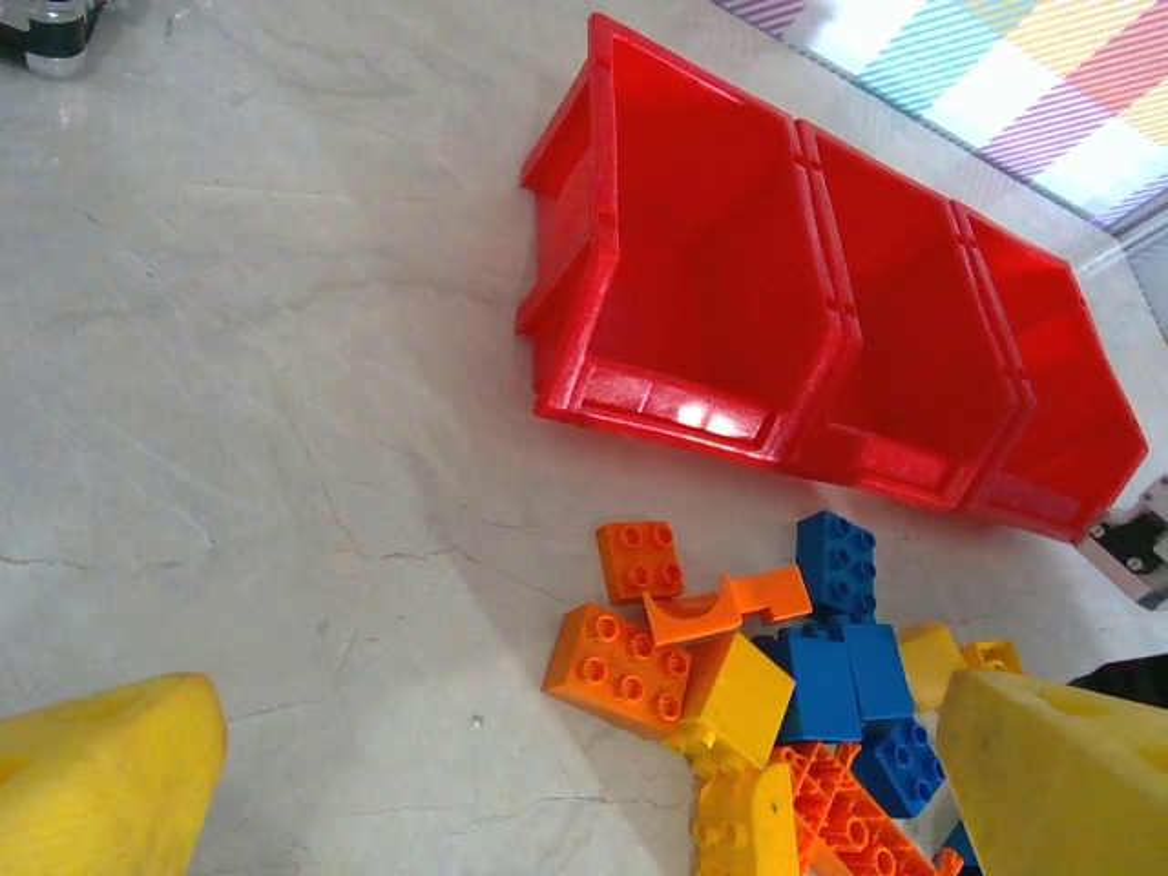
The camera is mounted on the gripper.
**Before I pick it up, is the yellow cube at (x=736, y=694) wider than 20mm? Return a boolean.**
True

**Estimate the distance from the camera to the blue brick at (x=898, y=771). (Unit: mm)**
About 297mm

**In three-dimensional space, how far apart are the blue brick at (x=898, y=771) and the yellow cube at (x=736, y=694) in mm?**
About 96mm

